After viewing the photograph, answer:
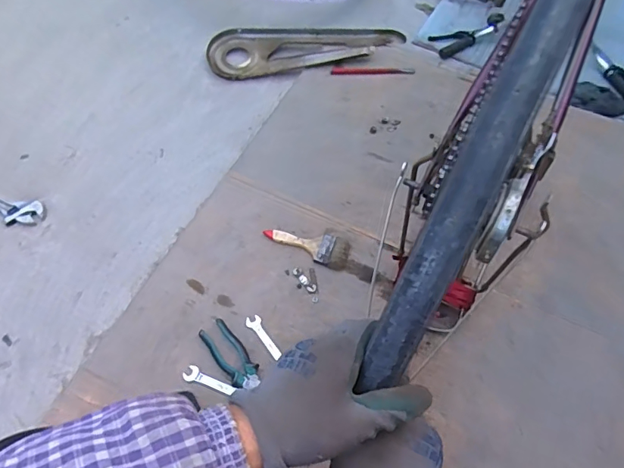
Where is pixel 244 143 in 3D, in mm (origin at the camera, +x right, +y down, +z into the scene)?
(-169, -228, 1168)

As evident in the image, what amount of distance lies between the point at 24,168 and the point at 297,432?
3.571 feet

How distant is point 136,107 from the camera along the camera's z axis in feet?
3.996

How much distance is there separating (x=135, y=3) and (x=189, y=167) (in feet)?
2.431

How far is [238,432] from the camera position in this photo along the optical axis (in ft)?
0.996

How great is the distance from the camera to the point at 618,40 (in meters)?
1.455

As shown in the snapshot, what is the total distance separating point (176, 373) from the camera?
0.846 m

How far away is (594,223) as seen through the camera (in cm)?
102.0

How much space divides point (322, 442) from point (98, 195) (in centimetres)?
93.0

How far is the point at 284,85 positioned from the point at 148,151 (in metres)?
0.411

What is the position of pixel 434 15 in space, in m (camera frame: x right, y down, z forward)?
(0.394, -0.704, 1.494)

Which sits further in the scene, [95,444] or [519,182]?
[519,182]

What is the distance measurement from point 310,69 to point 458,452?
1.007 metres

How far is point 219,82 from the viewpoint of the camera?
1281 millimetres

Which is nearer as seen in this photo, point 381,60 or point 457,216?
point 457,216

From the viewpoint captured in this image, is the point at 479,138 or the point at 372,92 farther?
the point at 372,92

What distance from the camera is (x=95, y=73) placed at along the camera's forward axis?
1.294 m

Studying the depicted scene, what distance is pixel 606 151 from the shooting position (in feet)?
3.639

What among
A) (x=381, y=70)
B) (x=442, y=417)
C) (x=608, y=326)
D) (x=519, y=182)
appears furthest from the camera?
(x=381, y=70)

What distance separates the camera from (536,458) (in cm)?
79.8

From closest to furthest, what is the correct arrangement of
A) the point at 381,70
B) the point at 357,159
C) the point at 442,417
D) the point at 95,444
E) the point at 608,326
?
1. the point at 95,444
2. the point at 442,417
3. the point at 608,326
4. the point at 357,159
5. the point at 381,70

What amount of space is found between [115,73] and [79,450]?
1252 millimetres

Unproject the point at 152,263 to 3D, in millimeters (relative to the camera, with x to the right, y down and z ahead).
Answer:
(-339, 64, 986)
